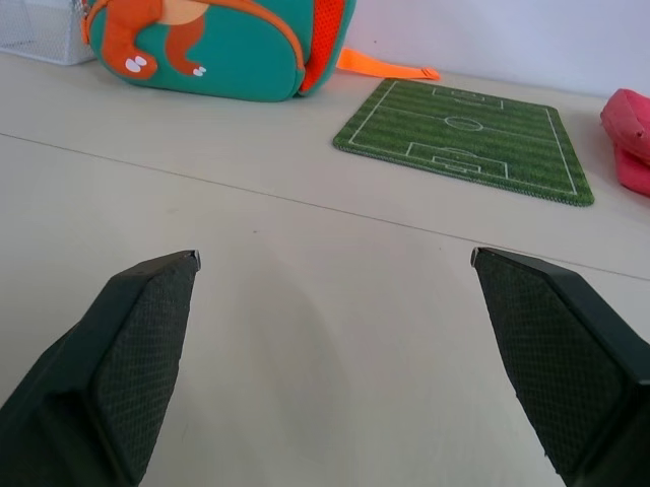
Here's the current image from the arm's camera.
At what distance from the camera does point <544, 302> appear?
It's about 72 millimetres away.
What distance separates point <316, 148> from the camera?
About 330 millimetres from the camera.
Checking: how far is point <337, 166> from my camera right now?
Around 307 millimetres.
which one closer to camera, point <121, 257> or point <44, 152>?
Point <121, 257> is closer to the camera.
